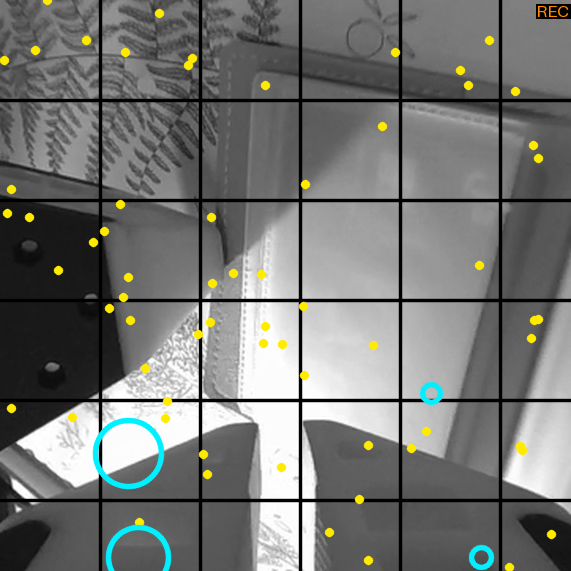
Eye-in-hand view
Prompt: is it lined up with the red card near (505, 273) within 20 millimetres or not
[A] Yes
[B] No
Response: B

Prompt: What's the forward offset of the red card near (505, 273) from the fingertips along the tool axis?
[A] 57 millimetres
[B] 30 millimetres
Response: B

